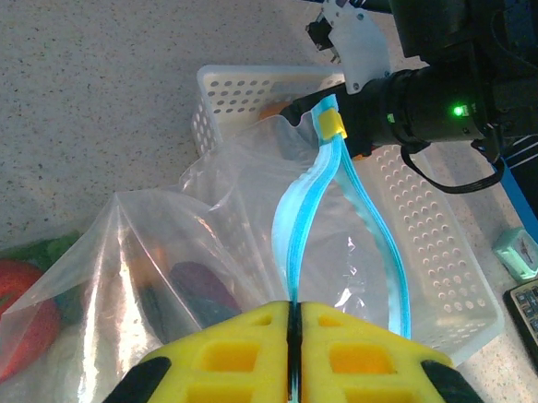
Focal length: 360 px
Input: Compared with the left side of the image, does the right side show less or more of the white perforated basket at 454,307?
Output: more
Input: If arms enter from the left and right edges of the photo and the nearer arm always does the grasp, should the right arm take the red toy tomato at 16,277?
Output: no
